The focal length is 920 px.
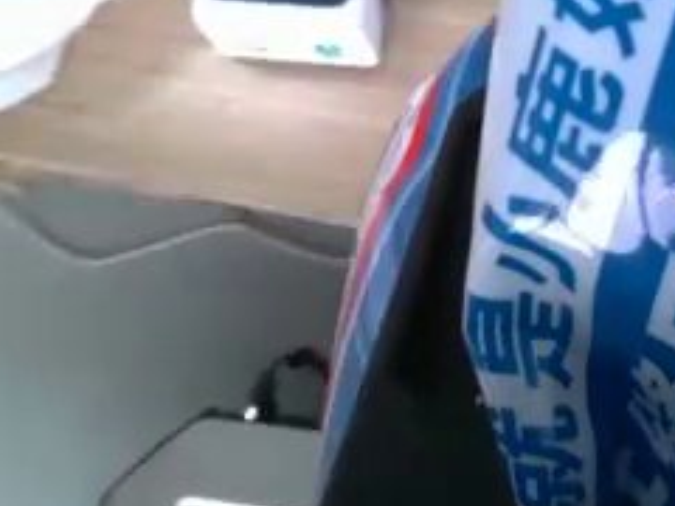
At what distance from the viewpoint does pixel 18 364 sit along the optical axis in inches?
53.33

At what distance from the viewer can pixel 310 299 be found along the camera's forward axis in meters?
1.25

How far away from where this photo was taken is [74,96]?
0.57 metres

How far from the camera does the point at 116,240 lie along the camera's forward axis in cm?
131.6

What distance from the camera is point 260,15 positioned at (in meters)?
0.49

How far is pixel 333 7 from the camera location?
486 millimetres

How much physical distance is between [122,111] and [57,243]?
32.17 inches

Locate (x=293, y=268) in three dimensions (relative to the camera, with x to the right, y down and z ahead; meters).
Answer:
(-0.053, 0.017, 1.253)

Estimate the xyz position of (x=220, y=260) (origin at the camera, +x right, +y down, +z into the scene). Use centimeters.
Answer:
(-15.1, 0.5, 128.0)

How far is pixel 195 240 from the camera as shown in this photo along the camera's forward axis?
1.29 metres

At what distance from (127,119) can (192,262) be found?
73.5 centimetres

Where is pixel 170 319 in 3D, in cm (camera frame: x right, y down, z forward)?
(-21.8, 8.4, 129.9)

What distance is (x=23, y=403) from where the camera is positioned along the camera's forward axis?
1.35 metres

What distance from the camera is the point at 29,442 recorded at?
1350 millimetres
